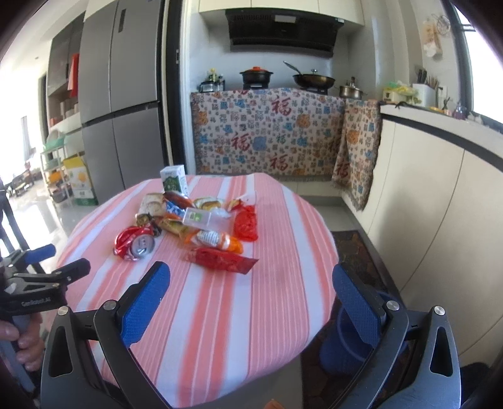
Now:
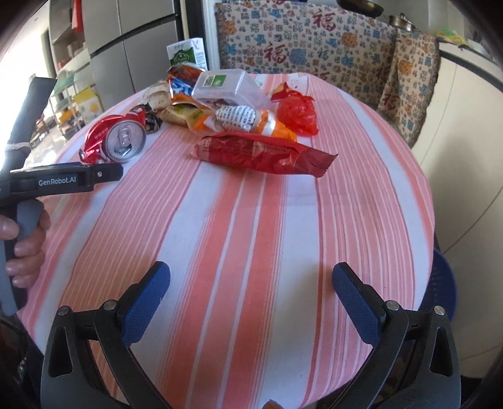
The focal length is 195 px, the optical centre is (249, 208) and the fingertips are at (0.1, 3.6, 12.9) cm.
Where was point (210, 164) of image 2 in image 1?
[196, 264]
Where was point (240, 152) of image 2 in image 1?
[211, 260]
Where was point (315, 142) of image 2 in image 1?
[255, 245]
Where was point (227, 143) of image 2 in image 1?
[205, 255]
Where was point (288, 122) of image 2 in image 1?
[238, 235]
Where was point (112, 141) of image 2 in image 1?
[135, 246]
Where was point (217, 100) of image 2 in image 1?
[197, 228]
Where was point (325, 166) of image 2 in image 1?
[250, 268]
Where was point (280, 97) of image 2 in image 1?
[237, 208]
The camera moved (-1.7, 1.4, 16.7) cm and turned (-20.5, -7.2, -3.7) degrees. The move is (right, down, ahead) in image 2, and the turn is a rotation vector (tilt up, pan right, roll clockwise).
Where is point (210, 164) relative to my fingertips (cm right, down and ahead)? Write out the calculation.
Match in image 1: (196, 264)
Lens distortion: too large to triangulate
Depth ≈ 18.0 cm
Right of the camera ≈ -3.7 cm
Down from the camera ≈ -4.3 cm
Offset = (right, down, depth) - fingertips = (-3.7, -4.3, 18.0) - (0.1, 3.6, 12.9) = (-3.8, -7.9, 5.1) cm
If I closed now, would that point be between the fingertips? no
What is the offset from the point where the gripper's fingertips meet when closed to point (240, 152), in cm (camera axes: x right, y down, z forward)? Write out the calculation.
Match in image 1: (211, 260)
Lens distortion: too large to triangulate
Depth ≈ 15.2 cm
Right of the camera = (x - centre x) × depth / focal length = (240 - 249) × 15.2 / 195 = -0.7 cm
Down from the camera = (y - centre y) × depth / focal length = (152 - 208) × 15.2 / 195 = -4.4 cm
Offset = (right, down, depth) - fingertips = (-0.7, -4.4, 15.2) - (0.1, 3.6, 12.9) = (-0.8, -8.0, 2.3) cm
If I closed now, would that point be between the fingertips? no
